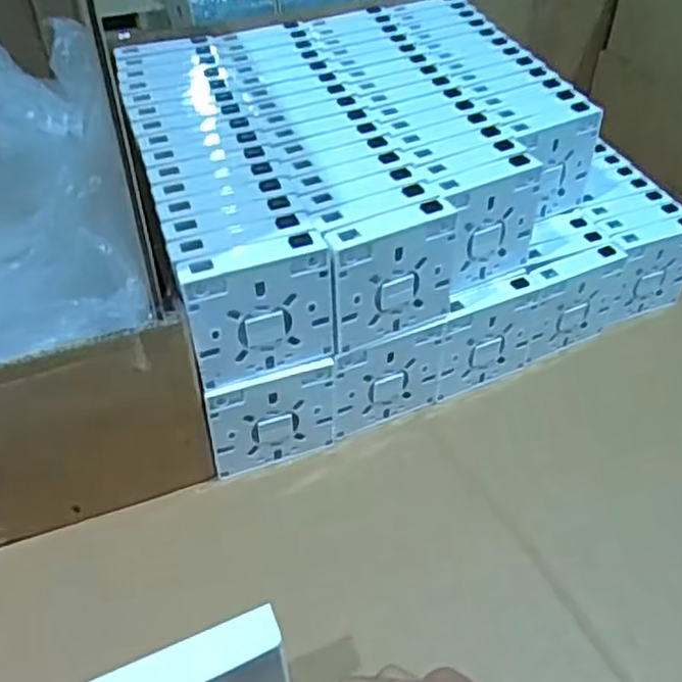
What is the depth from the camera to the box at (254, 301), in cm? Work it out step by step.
Edge pixels: (189, 326), (332, 291)
True span across the view ≈ 9.0 cm
Apparent span = √((332 − 189)² + (326 − 291)²) = 147 px
Focal length ≈ 700 px
Distance from the camera = focal length × true span ÷ apparent span = 700 × 9.0 ÷ 147 = 42.9 cm
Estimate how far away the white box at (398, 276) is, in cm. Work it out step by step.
Edge pixels: (447, 202), (337, 352)
True span across the view ≈ 12.1 cm
Apparent span = √((447 − 337)² + (352 − 202)²) = 186 px
Distance from the camera = focal length × true span ÷ apparent span = 700 × 12.1 ÷ 186 = 45.5 cm
